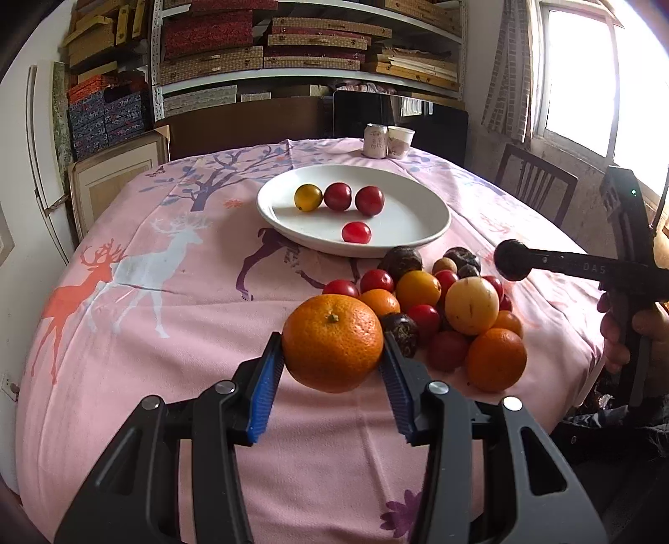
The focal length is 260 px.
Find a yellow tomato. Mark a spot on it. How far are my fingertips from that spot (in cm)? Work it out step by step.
Where the fingertips would meet: at (330, 342), depth ≈ 13.1 cm
Yellow tomato: at (308, 197), depth ≈ 32.4 cm
Ahead = object depth − fingertip depth = 32.4 − 13.1 = 19.3 cm
Right of the fingertips ≈ -2.9 cm
Down from the fingertips ≈ -13.7 cm
Straight-line distance = √(ahead² + right² + down²) = √(19.3² + (-2.9)² + (-13.7)²) = 23.8 cm
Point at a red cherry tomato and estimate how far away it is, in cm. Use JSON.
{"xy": [356, 232], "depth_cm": 26.7}
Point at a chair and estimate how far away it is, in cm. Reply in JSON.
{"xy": [535, 179], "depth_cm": 73.6}
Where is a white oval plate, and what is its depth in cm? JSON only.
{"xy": [410, 200], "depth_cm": 37.7}
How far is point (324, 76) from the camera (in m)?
1.098
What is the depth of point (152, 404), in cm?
6.0
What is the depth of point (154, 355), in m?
0.159
